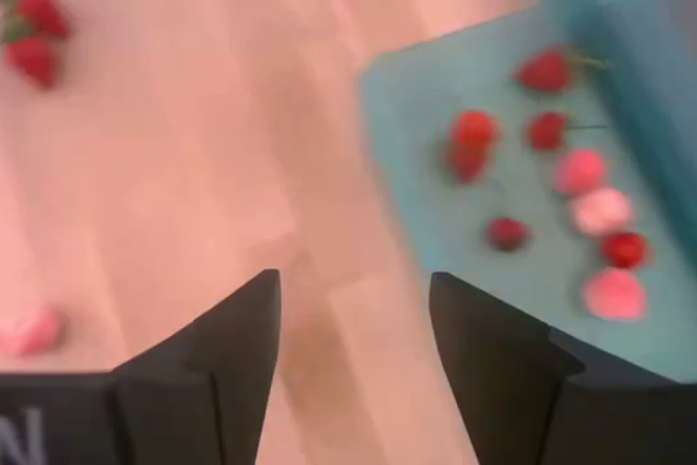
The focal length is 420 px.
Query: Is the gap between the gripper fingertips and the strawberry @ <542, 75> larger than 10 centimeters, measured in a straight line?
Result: yes
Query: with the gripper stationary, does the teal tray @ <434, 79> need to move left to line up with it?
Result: yes
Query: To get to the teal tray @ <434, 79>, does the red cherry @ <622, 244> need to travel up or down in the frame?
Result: up
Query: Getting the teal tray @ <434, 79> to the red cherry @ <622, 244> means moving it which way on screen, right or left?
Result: right
